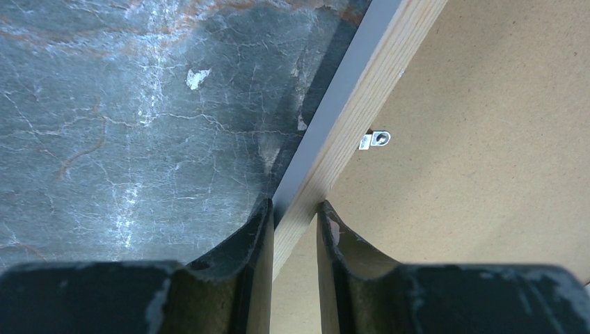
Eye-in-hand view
> Which one is more distant from the lens: point (252, 232) or point (83, 195)?
point (83, 195)
> the depth at point (559, 162)? Answer in cm. Just the number.
17.1
> Point (325, 161) — depth? Answer in cm. Just the number.
12.6
